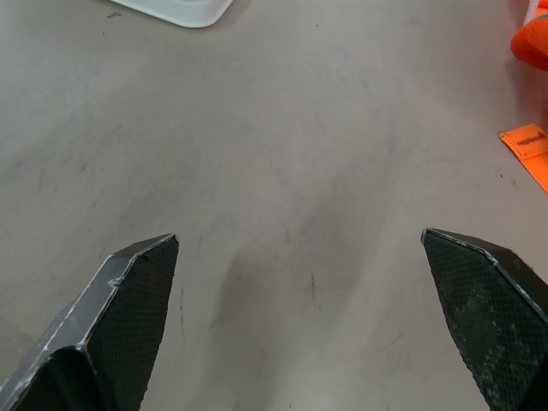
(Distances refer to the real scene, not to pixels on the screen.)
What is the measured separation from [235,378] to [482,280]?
78 mm

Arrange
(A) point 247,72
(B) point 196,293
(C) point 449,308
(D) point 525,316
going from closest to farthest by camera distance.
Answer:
(D) point 525,316
(C) point 449,308
(B) point 196,293
(A) point 247,72

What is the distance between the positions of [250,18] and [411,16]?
0.359 ft

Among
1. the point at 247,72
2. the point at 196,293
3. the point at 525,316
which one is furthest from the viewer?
the point at 247,72

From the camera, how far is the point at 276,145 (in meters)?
0.16

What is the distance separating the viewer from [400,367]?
0.377 feet

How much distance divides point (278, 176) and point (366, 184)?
0.132ft

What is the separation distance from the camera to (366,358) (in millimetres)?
116

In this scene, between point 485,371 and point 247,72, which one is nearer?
point 485,371

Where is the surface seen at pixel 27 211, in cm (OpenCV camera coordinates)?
(-9.1, 0.2, 12.5)

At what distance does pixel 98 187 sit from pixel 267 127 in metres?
0.08

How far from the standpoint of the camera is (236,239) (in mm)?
132

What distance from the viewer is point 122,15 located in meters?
0.19

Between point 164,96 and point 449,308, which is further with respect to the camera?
point 164,96

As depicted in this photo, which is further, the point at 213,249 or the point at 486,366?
the point at 213,249

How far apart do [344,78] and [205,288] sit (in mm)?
135

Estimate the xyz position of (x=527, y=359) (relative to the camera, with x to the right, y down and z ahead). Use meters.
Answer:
(0.047, 0.028, 0.061)

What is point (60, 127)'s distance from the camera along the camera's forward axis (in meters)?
0.15

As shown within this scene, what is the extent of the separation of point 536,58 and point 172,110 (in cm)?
20.5

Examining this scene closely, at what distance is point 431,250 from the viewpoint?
0.320ft

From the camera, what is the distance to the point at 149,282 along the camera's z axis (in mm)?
79

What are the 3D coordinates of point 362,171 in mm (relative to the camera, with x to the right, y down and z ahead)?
(43, -16, 156)

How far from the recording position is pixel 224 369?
4.31 inches
